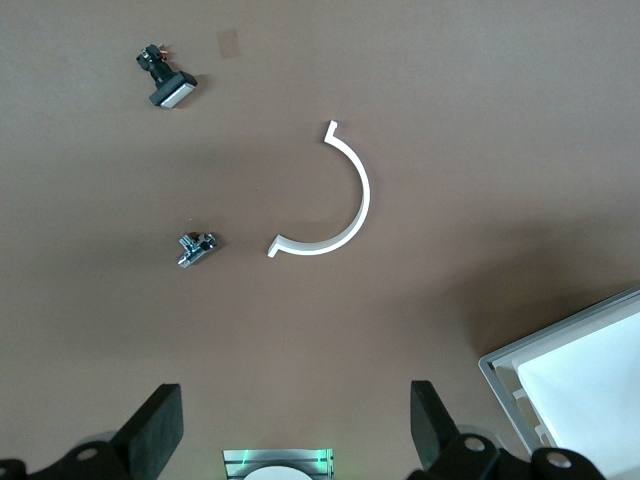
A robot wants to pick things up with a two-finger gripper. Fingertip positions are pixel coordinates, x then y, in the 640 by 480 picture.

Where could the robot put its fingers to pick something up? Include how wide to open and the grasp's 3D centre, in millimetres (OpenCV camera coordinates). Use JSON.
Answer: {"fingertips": [[347, 213], [368, 223]], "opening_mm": 31, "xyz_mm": [47, -34, 517]}

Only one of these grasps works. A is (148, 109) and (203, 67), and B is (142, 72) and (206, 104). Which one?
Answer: A

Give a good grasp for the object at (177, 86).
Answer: [[148, 101], [192, 62]]

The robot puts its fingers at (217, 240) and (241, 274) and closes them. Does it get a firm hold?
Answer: No

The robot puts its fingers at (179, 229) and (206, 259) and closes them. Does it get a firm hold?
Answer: Yes

